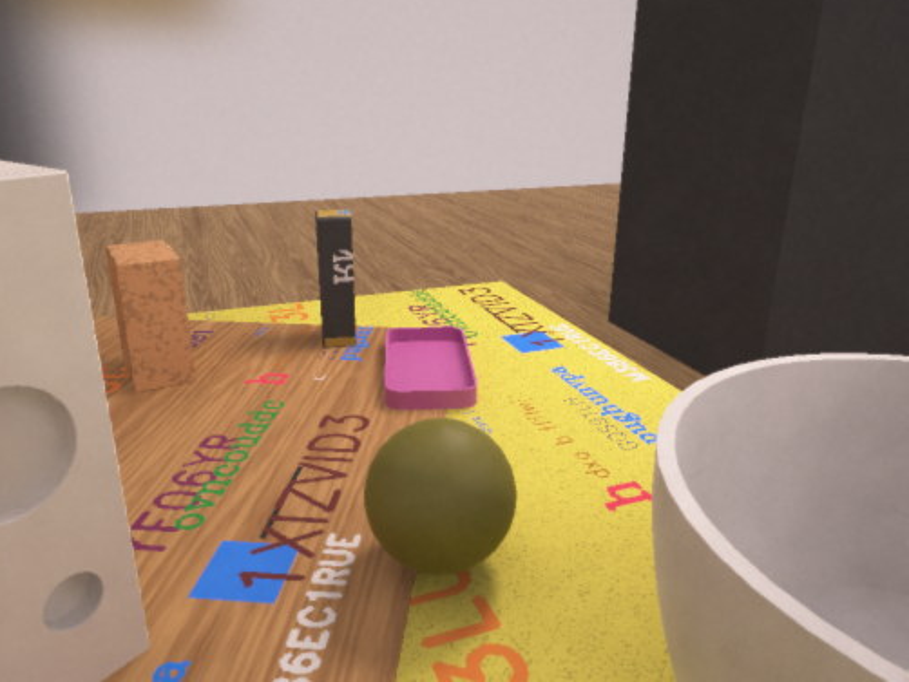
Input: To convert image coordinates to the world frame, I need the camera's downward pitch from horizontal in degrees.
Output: 21
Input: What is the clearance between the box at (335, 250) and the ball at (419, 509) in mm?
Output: 204
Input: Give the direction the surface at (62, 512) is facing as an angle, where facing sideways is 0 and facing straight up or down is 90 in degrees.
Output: 0
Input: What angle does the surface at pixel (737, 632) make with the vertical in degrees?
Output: 4
